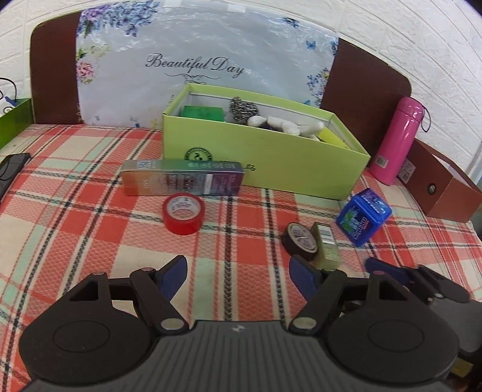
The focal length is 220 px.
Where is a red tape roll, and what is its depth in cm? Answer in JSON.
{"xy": [183, 213], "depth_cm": 23.1}
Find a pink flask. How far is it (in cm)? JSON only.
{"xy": [398, 142], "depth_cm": 35.8}
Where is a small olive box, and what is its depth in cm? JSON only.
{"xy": [327, 246], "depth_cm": 22.7}
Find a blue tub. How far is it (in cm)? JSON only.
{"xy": [363, 221], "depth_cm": 25.5}
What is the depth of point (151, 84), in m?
0.344
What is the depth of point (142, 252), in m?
0.205
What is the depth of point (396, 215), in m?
0.338
